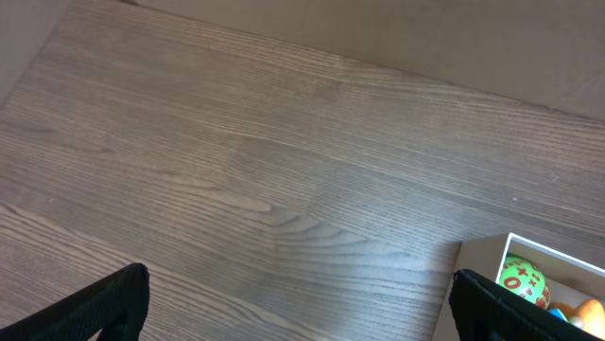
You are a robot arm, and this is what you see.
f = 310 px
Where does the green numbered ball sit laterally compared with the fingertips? 223 mm right.
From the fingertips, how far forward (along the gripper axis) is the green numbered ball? 160 mm.
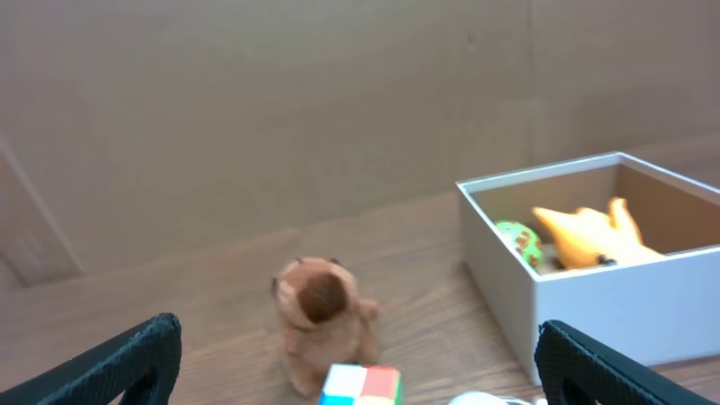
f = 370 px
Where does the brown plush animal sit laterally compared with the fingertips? 25 mm left.
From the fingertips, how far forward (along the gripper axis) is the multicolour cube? 102 mm.
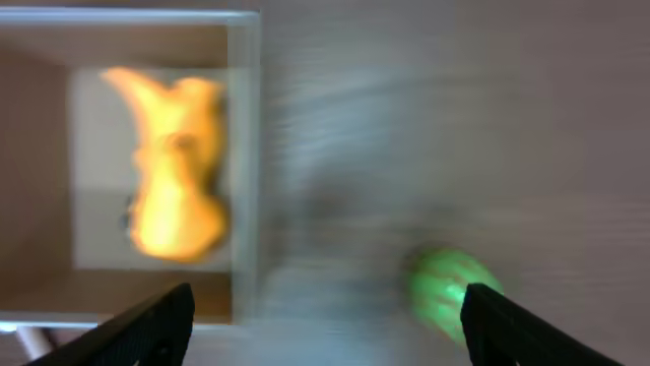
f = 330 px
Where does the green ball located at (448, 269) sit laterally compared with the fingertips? 94 mm right.
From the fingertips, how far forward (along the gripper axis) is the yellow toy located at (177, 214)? 136 mm.
